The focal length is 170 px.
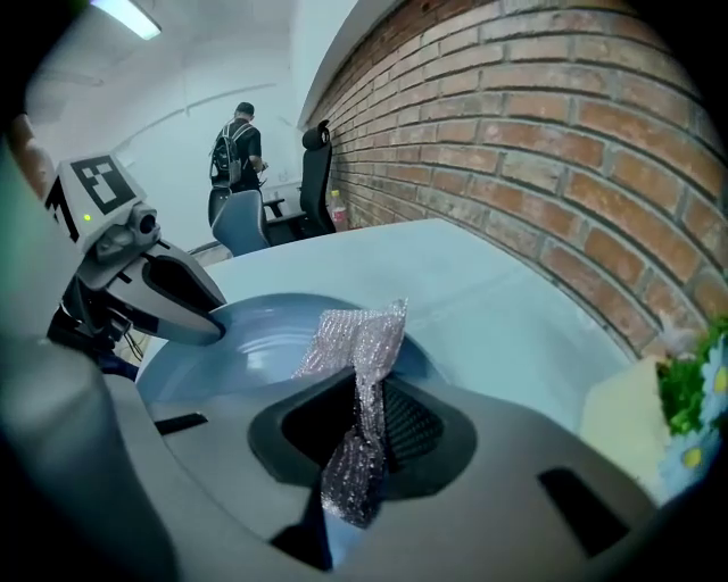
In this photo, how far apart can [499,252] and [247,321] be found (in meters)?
0.399

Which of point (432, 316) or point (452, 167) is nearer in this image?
point (432, 316)

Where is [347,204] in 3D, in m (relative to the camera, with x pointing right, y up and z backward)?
(-0.127, 0.541, -1.065)

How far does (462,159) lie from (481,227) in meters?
0.157

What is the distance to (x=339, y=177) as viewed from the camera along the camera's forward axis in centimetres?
107.7

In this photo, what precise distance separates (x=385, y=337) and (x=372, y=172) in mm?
766

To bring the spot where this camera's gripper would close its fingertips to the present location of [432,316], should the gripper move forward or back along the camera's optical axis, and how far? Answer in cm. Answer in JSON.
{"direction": "forward", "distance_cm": 6.3}

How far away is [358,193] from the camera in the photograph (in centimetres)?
85.7

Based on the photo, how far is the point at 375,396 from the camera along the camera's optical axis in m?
0.091

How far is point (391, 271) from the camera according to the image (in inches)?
9.17

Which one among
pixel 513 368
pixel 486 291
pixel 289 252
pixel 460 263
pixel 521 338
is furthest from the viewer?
pixel 289 252

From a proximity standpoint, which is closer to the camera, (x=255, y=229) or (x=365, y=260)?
(x=365, y=260)

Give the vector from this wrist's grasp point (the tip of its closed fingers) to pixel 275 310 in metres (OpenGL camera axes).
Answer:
(-0.075, 0.031, -0.038)

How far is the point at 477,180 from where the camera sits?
28.7cm

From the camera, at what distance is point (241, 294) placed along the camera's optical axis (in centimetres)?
20.0

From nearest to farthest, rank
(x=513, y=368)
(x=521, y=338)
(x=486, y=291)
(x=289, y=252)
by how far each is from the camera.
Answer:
(x=513, y=368) → (x=521, y=338) → (x=486, y=291) → (x=289, y=252)

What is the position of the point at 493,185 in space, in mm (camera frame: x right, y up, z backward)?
(243, 194, -260)

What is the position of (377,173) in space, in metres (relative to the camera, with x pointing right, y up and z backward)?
(0.042, 0.464, -0.633)

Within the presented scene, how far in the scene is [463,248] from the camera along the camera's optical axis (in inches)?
11.22

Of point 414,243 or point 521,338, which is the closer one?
point 521,338

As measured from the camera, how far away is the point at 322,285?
8.29 inches

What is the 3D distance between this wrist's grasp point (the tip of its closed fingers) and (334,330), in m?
0.035

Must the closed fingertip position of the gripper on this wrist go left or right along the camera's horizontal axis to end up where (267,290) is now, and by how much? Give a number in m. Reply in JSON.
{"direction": "left", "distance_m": 0.122}

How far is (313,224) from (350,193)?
343mm

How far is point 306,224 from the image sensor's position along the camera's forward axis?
1.145 meters

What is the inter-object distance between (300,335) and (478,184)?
410 millimetres

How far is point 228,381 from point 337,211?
2.249 ft
